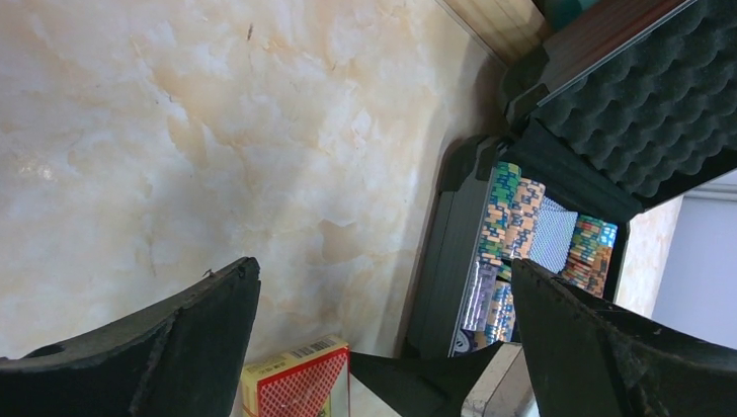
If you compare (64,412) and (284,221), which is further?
(284,221)

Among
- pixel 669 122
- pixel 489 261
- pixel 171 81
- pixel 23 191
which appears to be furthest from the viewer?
pixel 669 122

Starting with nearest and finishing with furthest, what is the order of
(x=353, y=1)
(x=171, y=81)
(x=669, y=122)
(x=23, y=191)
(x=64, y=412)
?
(x=64, y=412), (x=23, y=191), (x=171, y=81), (x=353, y=1), (x=669, y=122)

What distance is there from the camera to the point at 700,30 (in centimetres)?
28.0

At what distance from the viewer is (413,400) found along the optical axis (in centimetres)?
26.0

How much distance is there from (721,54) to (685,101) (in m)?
0.05

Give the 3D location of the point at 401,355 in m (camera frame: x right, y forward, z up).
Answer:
(0.025, 0.331, -0.112)

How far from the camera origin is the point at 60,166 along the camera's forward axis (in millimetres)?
185

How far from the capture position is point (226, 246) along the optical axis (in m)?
0.24

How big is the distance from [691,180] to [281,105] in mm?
467

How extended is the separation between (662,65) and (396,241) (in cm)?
22.5

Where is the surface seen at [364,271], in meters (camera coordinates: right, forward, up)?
(-0.002, 0.306, -0.044)

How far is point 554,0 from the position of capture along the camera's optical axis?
326mm

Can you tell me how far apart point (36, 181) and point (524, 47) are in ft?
1.08

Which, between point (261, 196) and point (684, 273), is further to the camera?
point (684, 273)

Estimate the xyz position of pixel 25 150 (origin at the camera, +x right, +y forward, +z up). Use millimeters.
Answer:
(-137, 178, 23)

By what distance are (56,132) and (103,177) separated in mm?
25

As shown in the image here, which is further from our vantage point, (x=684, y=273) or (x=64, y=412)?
(x=684, y=273)

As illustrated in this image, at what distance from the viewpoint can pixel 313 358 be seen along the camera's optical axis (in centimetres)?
25.9

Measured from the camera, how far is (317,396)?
26.3 cm

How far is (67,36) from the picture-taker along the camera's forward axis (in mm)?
182

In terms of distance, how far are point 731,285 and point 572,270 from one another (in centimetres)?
60.0

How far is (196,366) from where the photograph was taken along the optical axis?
0.331 ft
